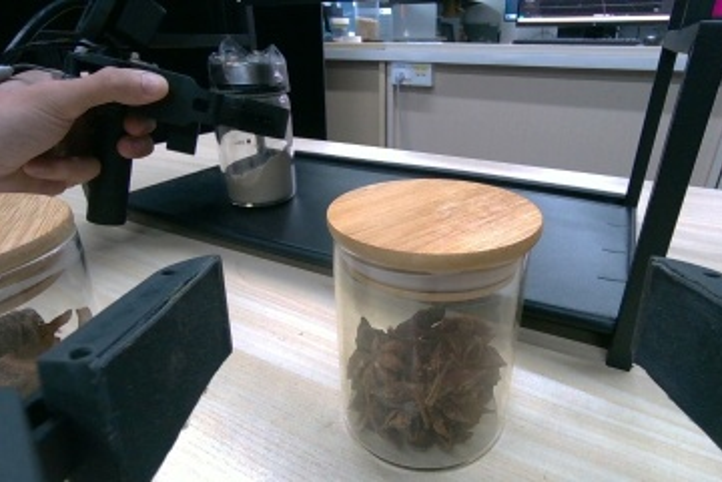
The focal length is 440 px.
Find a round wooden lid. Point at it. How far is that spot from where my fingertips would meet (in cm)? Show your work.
Where the fingertips would meet: at (425, 266), depth ≈ 11.2 cm
Round wooden lid: at (418, 225), depth ≈ 12.5 cm
Forward = object depth − fingertip depth = 12.5 − 11.2 = 1.3 cm
Right of the fingertips ≈ -0.1 cm
Down from the fingertips ≈ -1.1 cm
Total distance = √(forward² + right² + down²) = √(1.3² + (-0.1)² + (-1.1)²) = 1.7 cm
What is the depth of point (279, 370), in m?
0.20
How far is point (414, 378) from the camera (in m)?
0.13
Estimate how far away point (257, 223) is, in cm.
32.3
